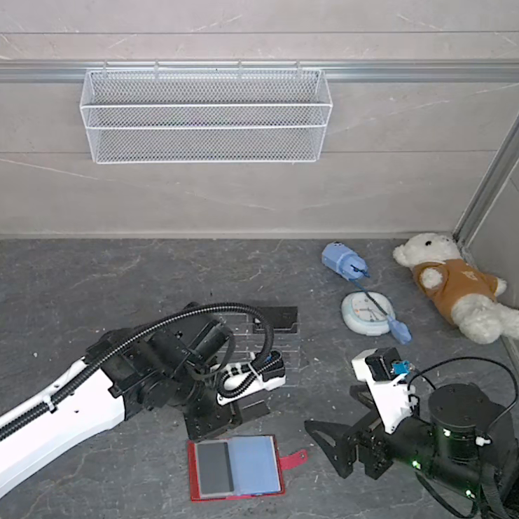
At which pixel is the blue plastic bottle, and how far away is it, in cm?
(340, 257), 111.5 cm
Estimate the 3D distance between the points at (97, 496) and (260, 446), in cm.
29.0
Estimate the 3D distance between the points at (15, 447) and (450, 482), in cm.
44.0
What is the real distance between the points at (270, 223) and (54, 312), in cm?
54.8
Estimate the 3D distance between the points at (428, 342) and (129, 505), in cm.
66.9
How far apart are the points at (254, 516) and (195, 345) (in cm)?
42.0
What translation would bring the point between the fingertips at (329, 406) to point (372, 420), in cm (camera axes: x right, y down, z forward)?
2.6, -0.6, -9.1
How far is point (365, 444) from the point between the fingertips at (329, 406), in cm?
10.3
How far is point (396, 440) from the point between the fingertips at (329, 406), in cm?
11.5
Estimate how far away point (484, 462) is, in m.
0.497
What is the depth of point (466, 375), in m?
1.001
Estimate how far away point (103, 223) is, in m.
1.258
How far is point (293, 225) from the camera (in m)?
1.249
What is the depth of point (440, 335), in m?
1.056
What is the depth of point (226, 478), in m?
0.867
